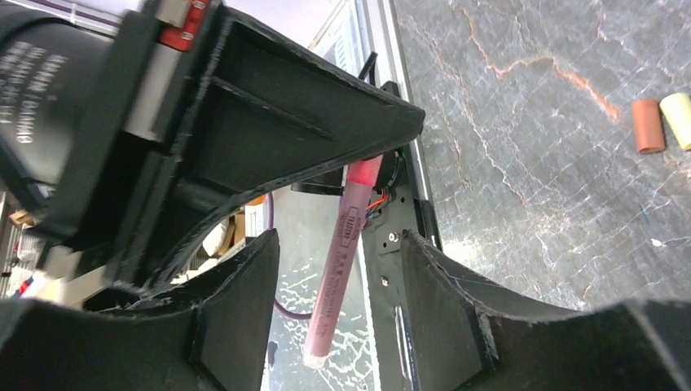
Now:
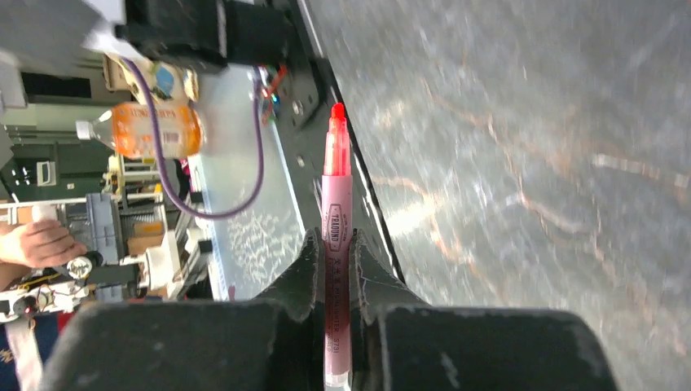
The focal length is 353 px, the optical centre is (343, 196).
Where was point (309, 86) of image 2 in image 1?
[408, 220]
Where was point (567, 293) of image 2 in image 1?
out of view
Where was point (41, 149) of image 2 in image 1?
hidden
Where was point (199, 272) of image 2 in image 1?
hidden
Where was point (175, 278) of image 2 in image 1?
hidden
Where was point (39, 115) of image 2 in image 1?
hidden
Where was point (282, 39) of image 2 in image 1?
[390, 172]
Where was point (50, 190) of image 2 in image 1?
hidden
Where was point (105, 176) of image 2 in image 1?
hidden
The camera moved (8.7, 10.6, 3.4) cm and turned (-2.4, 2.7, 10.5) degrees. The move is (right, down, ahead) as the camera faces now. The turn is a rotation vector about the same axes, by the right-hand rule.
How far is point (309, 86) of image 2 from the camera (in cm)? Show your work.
Match in image 1: (408, 220)
Lens distortion: small
Corrected for the turn = (408, 220) rotated by (2.4, -2.7, -10.5) degrees = (393, 195)
Disparity in y = 195 − 86 = 109 px
Pixels from centre = 195 − 196 = -1 px
Depth = (focal length × move down − pixels from centre × move ahead) ÷ disparity = (353 × 10.6 − (-1) × 3.4) ÷ 109 = (3741.8 − (-3.4)) ÷ 109 = 3745.2 ÷ 109 = 34.4 cm
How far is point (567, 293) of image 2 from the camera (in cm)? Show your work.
Match in image 1: out of view, so can't triangulate
Depth ≈ 17.0 cm
